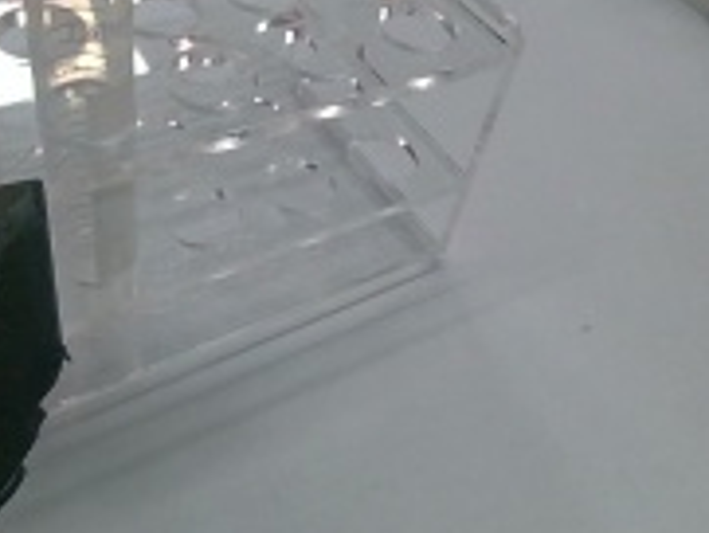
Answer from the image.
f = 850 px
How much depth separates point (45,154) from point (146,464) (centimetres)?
4 cm

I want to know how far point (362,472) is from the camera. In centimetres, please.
19 cm

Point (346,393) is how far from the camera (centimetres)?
20 cm

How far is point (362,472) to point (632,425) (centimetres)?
7 cm

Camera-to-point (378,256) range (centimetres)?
23 cm

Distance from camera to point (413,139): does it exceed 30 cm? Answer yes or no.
No

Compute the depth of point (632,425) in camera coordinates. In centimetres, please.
21 cm

